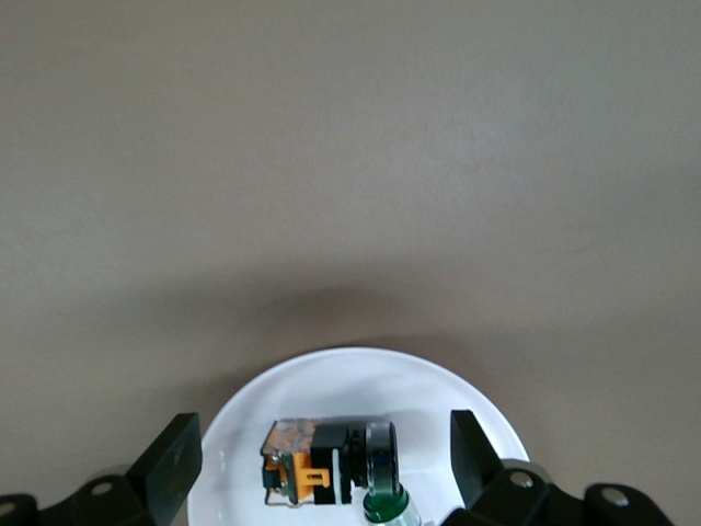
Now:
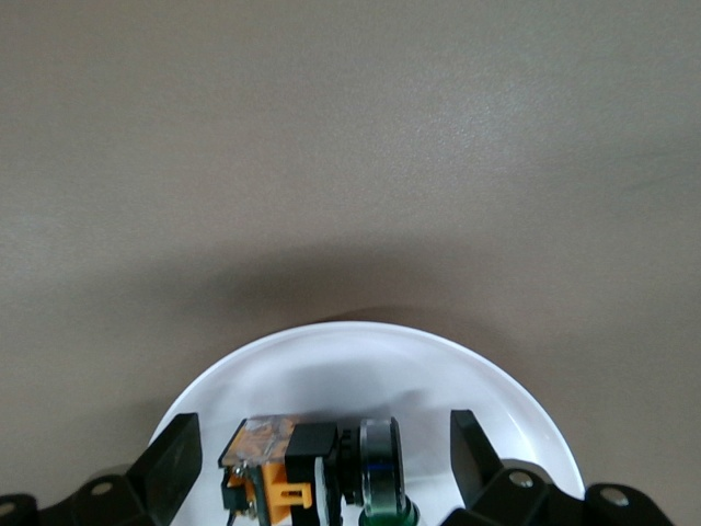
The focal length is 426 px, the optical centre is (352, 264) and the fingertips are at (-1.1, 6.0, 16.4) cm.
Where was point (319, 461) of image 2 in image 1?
[335, 452]
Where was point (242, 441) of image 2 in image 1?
[276, 436]
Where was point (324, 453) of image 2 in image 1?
[339, 446]
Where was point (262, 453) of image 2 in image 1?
[291, 445]
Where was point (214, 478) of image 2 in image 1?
[254, 464]
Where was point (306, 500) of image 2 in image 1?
[325, 481]
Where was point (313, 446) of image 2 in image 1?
[330, 441]
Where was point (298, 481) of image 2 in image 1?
[319, 467]
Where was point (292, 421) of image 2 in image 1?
[313, 423]
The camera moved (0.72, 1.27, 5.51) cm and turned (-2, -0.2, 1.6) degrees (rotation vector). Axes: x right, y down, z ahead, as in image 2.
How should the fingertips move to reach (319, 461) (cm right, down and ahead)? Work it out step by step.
In image 1: (335, 452)
Lens distortion: small
With the camera's turn undone = (335, 452) rotated by (2, 0.2, -1.6) degrees = (342, 435)
Disparity in y = 435 - 461 = -26 px
Pixels from centre = 435 - 264 = 171 px
Depth = (focal length × move down - pixels from centre × move ahead) / disparity = (426 × 1.27 - 171 × 5.51) / (-26) = (541.02 - 942.21) / (-26) = -401.19 / (-26) = 15.4 cm
Right of the camera = (x - centre x) × depth / focal length = (319 - 352) × 15.4 / 426 = -1.2 cm
Down from the camera = (y - centre y) × depth / focal length = (461 - 264) × 15.4 / 426 = 7.1 cm
From the fingertips = (right, down, depth) - fingertips = (-1.2, 7.1, 15.4) - (-1.1, 6.0, 16.4) = (-0.1, 1.1, -1.0) cm
Is that point where the fingertips would close? maybe
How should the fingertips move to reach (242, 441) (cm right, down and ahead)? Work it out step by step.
In image 1: (276, 436)
Lens distortion: small
With the camera's turn undone = (276, 436) rotated by (2, 0.2, -1.6) degrees = (283, 421)
Disparity in x = 283 - 242 = 41 px
Pixels from centre = 283 - 352 = -69 px
Depth = (focal length × move right - pixels from centre × move ahead) / disparity = (426 × 0.72 - (-69) × 5.51) / 41 = (306.72 - (-380.19)) / 41 = 686.91 / 41 = 16.8 cm
Right of the camera = (x - centre x) × depth / focal length = (242 - 352) × 16.8 / 426 = -4.3 cm
Down from the camera = (y - centre y) × depth / focal length = (441 - 264) × 16.8 / 426 = 7.0 cm
From the fingertips = (right, down, depth) - fingertips = (-4.3, 7.0, 16.8) - (-1.1, 6.0, 16.4) = (-3.2, 1.0, 0.4) cm
Is that point where the fingertips would close? maybe
